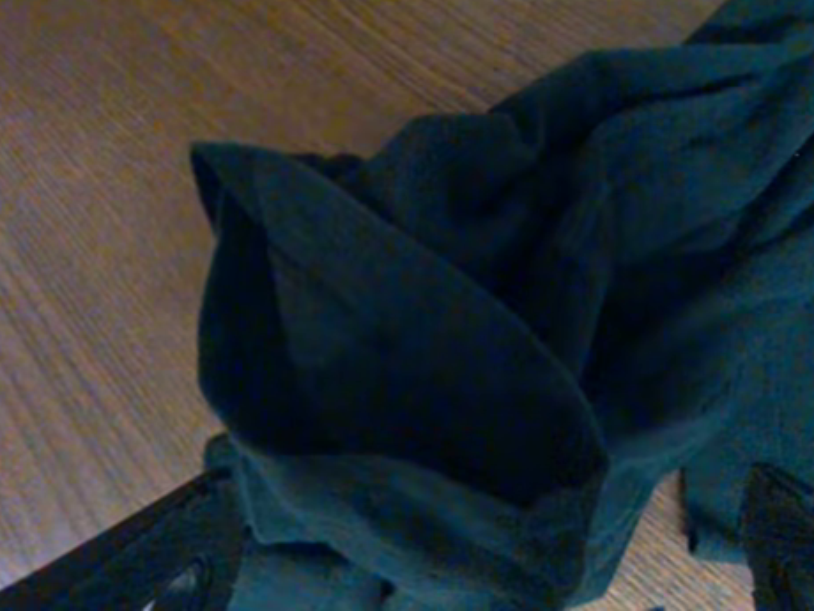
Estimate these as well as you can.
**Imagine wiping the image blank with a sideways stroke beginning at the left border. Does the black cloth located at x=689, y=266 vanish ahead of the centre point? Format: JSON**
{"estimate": "no"}

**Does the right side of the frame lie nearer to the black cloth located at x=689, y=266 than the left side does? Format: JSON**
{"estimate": "yes"}

